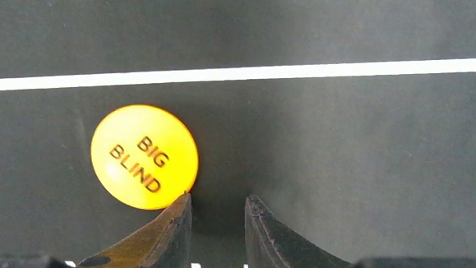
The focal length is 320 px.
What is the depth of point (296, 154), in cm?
14.3
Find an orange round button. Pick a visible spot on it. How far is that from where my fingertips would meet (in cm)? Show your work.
Where the fingertips would meet: at (217, 203), depth ≈ 14.9 cm
Orange round button: at (144, 153), depth ≈ 14.4 cm
Ahead = object depth - fingertip depth = 14.4 - 14.9 = -0.5 cm
Right of the fingertips ≈ -3.3 cm
Down from the fingertips ≈ -2.3 cm
Total distance = √(ahead² + right² + down²) = √((-0.5)² + (-3.3)² + (-2.3)²) = 4.1 cm
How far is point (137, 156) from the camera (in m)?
0.145
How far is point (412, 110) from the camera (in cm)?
13.3
